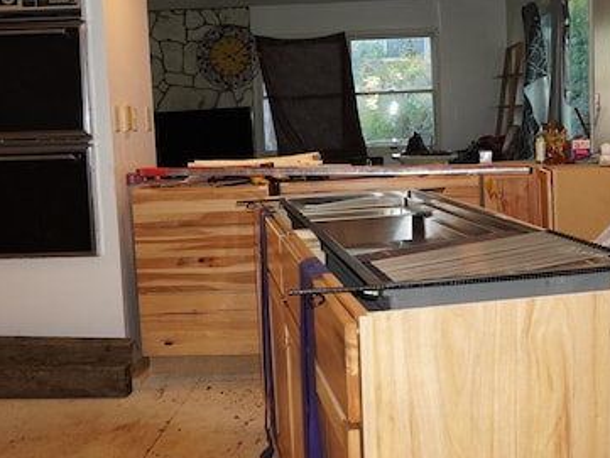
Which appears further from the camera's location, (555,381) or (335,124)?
(335,124)

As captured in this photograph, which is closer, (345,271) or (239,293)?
(345,271)

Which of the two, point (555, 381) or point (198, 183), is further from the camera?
point (198, 183)

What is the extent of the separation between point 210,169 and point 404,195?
1239 mm

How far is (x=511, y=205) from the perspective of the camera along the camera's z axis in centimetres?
343

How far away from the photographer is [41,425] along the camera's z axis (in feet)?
10.5

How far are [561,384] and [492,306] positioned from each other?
17 centimetres

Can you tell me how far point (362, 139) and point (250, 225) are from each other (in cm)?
466

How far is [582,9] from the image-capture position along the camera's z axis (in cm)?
520

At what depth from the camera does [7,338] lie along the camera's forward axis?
11.6 feet

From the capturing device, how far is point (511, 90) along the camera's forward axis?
720cm

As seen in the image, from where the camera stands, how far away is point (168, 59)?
27.3ft

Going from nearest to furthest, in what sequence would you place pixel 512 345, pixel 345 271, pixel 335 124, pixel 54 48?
1. pixel 512 345
2. pixel 345 271
3. pixel 54 48
4. pixel 335 124

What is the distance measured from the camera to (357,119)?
7.95 meters

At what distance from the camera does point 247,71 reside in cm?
812

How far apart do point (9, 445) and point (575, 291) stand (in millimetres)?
2360

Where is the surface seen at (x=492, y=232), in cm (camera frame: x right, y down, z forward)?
(42, 1, 179)

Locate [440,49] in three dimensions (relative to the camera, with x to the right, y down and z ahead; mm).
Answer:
(1342, -1779, 7884)

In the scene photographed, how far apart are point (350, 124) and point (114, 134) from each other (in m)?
4.73

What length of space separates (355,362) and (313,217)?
1222mm

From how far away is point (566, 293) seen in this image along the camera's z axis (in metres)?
1.30

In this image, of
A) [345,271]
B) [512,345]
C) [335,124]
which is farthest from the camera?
[335,124]

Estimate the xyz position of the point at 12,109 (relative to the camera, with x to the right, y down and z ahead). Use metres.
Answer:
(-1.18, -0.49, 3.37)
